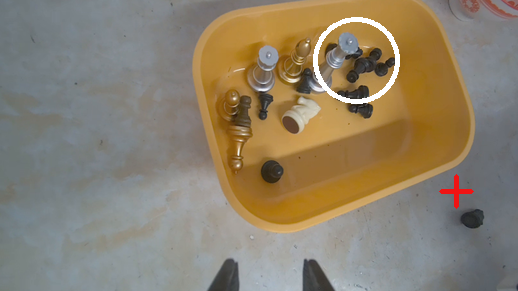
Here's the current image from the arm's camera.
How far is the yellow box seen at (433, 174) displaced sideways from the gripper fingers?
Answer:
right: 5.7 inches
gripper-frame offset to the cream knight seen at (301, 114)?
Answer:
right: 1.5 inches; up: 0.5 inches; forward: 5.6 inches
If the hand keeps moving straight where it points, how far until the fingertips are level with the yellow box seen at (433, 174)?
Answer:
3.6 inches
